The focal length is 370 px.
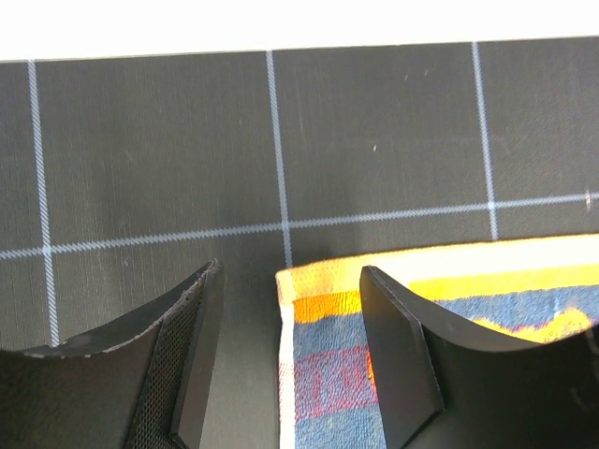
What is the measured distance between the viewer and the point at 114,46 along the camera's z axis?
0.535 feet

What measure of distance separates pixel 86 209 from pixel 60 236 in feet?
0.053

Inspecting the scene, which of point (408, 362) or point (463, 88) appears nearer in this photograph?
point (408, 362)

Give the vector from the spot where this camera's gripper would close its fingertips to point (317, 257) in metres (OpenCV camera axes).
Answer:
(0.011, -0.004, 0.022)

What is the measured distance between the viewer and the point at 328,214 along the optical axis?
0.173m

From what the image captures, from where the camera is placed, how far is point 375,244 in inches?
6.90

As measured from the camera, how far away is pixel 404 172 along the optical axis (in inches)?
7.00

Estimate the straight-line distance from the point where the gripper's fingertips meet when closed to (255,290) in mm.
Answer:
28

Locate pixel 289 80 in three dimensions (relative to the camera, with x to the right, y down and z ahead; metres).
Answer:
(-0.005, -0.069, 0.172)

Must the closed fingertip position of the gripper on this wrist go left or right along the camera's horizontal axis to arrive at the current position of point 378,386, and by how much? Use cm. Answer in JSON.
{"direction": "right", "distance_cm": 2.9}

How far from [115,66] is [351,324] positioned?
0.159 metres

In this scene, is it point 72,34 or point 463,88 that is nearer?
point 72,34

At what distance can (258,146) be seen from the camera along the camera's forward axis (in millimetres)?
170

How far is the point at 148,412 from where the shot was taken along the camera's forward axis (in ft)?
0.240

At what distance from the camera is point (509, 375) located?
5.0 cm

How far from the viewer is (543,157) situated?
18.7cm

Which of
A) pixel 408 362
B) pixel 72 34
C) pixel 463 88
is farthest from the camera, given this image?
pixel 463 88

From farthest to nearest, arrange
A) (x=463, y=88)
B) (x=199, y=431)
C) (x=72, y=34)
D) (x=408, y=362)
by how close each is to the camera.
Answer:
(x=463, y=88)
(x=72, y=34)
(x=199, y=431)
(x=408, y=362)

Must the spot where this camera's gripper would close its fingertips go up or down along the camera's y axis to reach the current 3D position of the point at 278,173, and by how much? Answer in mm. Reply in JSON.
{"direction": "up", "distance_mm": 43}

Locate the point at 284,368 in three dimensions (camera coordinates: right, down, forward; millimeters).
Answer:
(-7, 64, 166)

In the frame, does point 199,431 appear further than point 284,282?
No

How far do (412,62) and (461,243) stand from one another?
93mm

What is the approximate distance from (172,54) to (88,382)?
0.507 feet

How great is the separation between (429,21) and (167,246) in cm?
16.7

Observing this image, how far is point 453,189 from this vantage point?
181 mm

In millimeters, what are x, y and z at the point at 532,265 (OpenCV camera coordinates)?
(116, 19, 181)

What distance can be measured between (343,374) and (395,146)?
0.111 meters
